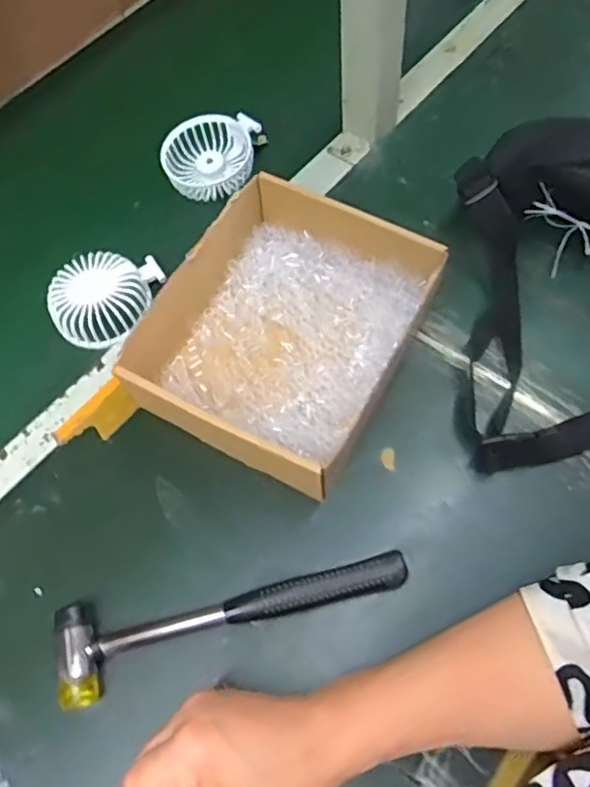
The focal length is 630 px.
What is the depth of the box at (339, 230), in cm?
48.9
